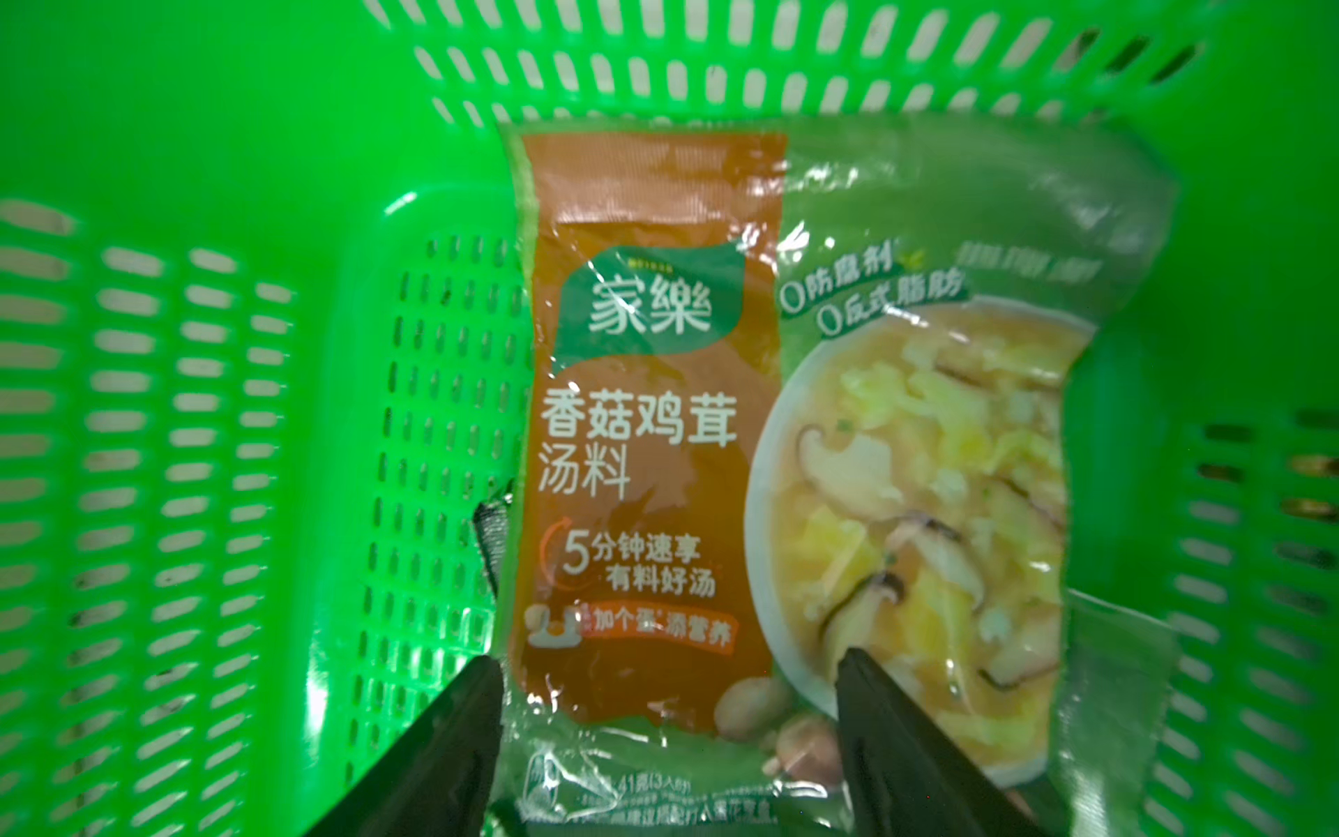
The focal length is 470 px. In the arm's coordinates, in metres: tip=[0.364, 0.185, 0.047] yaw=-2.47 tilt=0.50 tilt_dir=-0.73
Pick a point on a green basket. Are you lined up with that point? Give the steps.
Green basket: pixel (267, 321)
Going straight down, the gripper lands at: (670, 649)
Offset right in the picture ≈ -0.097 m
Offset up in the picture ≈ 0.071 m
Picture right, in the arm's axes = (cos(yaw), sin(yaw)) = (cos(-2.47), sin(-2.47)) = (-0.783, -0.622)
Picture up, in the arm's axes = (-sin(yaw), cos(yaw)) = (0.622, -0.783)
Move = offset right × picture right + offset up × picture up = -0.097 × (-0.783, -0.622) + 0.071 × (0.622, -0.783) = (0.120, 0.005) m
Goal = tip + move = (0.364, 0.185) + (0.120, 0.005) = (0.484, 0.190) m
Distance to move = √(0.120² + 0.005²) = 0.120 m
Lined up (within 0.02 m)? 0.120 ≥ 0.02, so no
